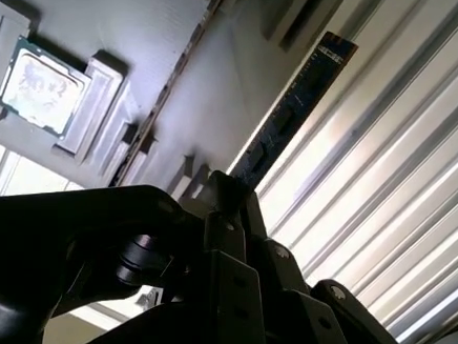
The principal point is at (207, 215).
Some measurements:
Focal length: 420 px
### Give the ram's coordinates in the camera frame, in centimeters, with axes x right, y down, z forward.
(2.8, -3.4, 13.8)

